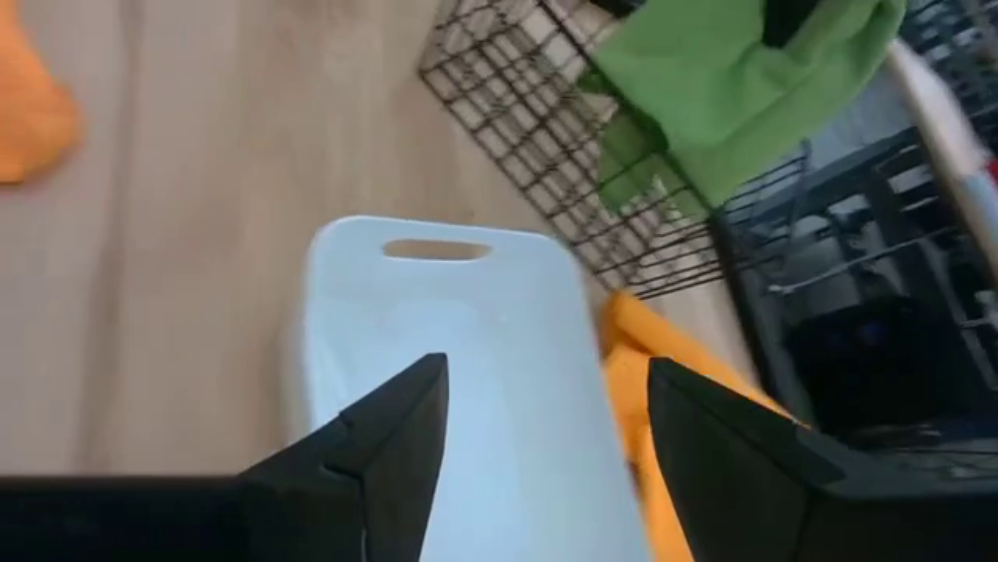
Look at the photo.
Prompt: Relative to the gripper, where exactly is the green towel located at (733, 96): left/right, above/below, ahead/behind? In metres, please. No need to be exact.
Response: Right: 0.12 meters, up: 0.05 meters, forward: 0.22 meters.

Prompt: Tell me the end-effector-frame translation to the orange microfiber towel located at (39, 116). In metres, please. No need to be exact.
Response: Left: 0.20 meters, up: 0.05 meters, forward: 0.12 meters.

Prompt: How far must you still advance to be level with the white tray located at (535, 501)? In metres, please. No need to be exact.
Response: About 0.12 meters.

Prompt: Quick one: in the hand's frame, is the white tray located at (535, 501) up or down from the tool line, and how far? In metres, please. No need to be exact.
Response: Down: 0.15 meters.

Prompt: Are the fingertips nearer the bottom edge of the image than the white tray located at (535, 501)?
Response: No.

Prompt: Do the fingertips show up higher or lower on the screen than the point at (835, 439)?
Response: Higher.

